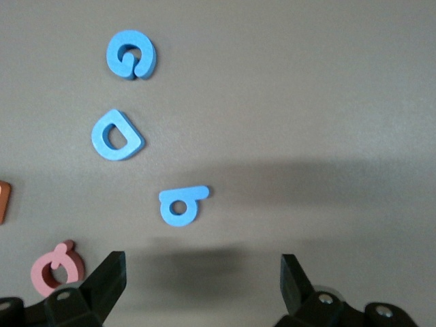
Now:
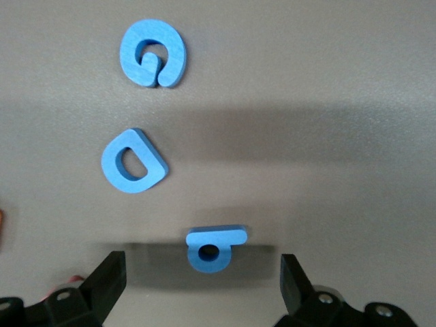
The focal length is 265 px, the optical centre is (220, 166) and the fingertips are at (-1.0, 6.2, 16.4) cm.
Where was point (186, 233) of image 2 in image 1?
[159, 191]
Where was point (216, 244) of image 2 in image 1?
[184, 199]
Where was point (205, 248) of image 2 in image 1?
[175, 204]
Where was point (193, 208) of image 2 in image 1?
[164, 172]
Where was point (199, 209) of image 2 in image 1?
[170, 172]
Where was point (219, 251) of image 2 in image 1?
[187, 206]
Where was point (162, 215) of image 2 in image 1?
[139, 179]
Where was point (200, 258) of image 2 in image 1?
[171, 213]
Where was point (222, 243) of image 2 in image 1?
[188, 198]
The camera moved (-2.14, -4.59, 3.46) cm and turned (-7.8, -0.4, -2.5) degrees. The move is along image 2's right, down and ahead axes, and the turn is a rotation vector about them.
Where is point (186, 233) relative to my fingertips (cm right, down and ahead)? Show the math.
In image 1: (159, 191)
Lens distortion: small
Without the rotation = (159, 191) rotated by (7.8, 0.4, 2.5) degrees = (161, 152)
Parallax in y = 152 − 233 = -81 px
Pixels from centre = 152 − 166 = -14 px
Depth = (focal length × move down − pixels from centre × move ahead) ÷ parallax = (265 × (-4.59) − (-14) × 3.46) ÷ (-81) = (-1216.35 − (-48.44)) ÷ (-81) = -1167.91 ÷ (-81) = 14.4 cm
Right of the camera = (x − centre x) × depth ÷ focal length = (186 − 220) × 14.4 ÷ 265 = -1.8 cm
Down from the camera = (y − centre y) × depth ÷ focal length = (233 − 166) × 14.4 ÷ 265 = 3.6 cm
Offset = (right, down, depth) − fingertips = (-1.8, 3.6, 14.4) − (-1.0, 6.2, 16.4) = (-0.8, -2.6, -2.0) cm
Between the fingers? no
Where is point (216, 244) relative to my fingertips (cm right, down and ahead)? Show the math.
In image 1: (184, 199)
Lens distortion: small
Without the rotation = (184, 199) rotated by (7.8, 0.4, 2.5) degrees = (186, 161)
Parallax in y = 161 − 244 = -83 px
Pixels from centre = 161 − 166 = -5 px
Depth = (focal length × move down − pixels from centre × move ahead) ÷ parallax = (265 × (-4.59) − (-5) × 3.46) ÷ (-83) = (-1216.35 − (-17.3)) ÷ (-83) = -1199.05 ÷ (-83) = 14.4 cm
Right of the camera = (x − centre x) × depth ÷ focal length = (216 − 220) × 14.4 ÷ 265 = -0.2 cm
Down from the camera = (y − centre y) × depth ÷ focal length = (244 − 166) × 14.4 ÷ 265 = 4.2 cm
Offset = (right, down, depth) − fingertips = (-0.2, 4.2, 14.4) − (-1.0, 6.2, 16.4) = (0.8, -2.0, -2.0) cm
Between the fingers? no
